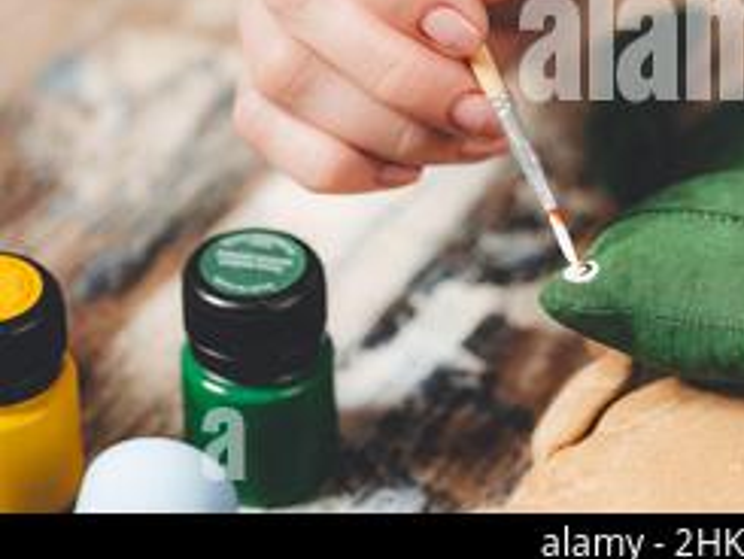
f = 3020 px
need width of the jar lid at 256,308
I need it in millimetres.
32
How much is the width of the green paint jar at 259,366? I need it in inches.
1.3
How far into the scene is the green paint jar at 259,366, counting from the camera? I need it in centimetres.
67.7
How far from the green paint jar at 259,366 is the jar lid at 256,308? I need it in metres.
0.016
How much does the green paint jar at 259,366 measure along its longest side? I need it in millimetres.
62
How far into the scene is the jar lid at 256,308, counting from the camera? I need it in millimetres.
668
